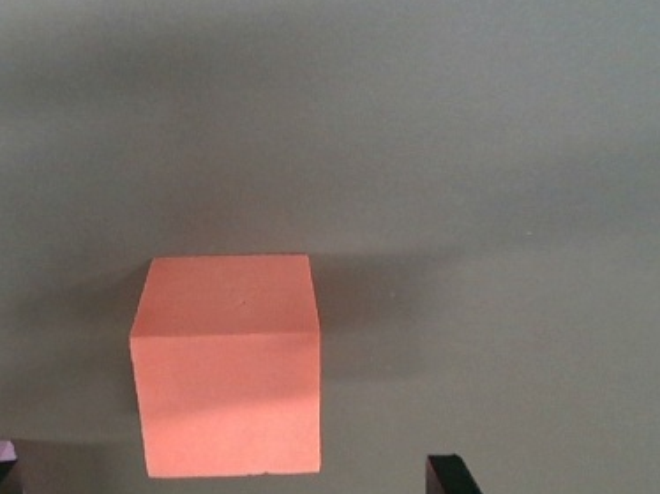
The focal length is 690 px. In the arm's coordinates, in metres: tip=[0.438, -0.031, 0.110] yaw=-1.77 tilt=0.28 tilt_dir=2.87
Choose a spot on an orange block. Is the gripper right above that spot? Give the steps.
Orange block: at (226, 325)
Where the gripper would land: (241, 313)
Offset right in the picture: about -0.005 m
Offset up in the picture: about -0.002 m
Picture right, in the arm's axes = (cos(yaw), sin(yaw)) = (cos(-1.77), sin(-1.77)) = (-0.198, -0.980)
Picture up, in the arm's axes = (-sin(yaw), cos(yaw)) = (0.980, -0.198)
Move = offset right * picture right + offset up * picture up = -0.005 * (-0.198, -0.980) + (-0.002) * (0.980, -0.198) = (-0.001, 0.005) m
New position = tip + move = (0.438, -0.031) + (-0.001, 0.005) = (0.437, -0.026) m
Length of the move = sqrt((-0.001)^2 + 0.005^2) = 0.005 m
Lined up (within 0.02 m)? 0.005 < 0.02, so yes
